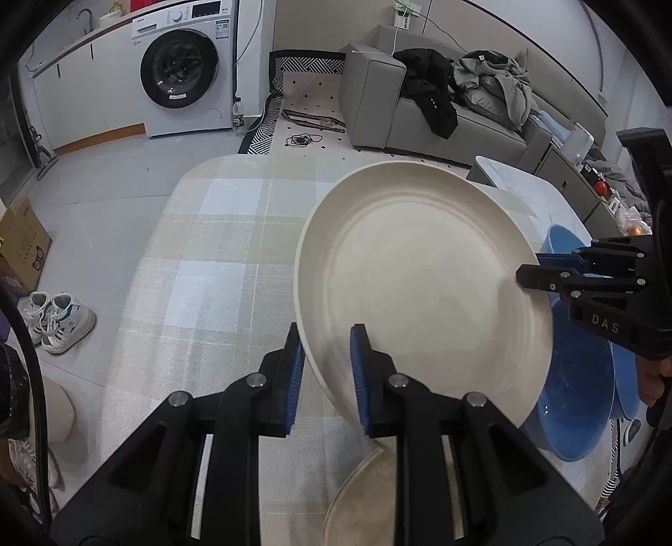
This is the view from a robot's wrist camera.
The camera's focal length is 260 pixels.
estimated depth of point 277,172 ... 0.422 metres
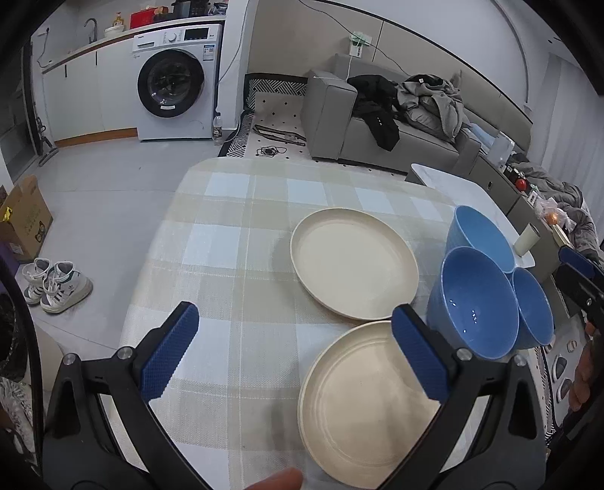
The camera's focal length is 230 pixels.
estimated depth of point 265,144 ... 1.890 metres
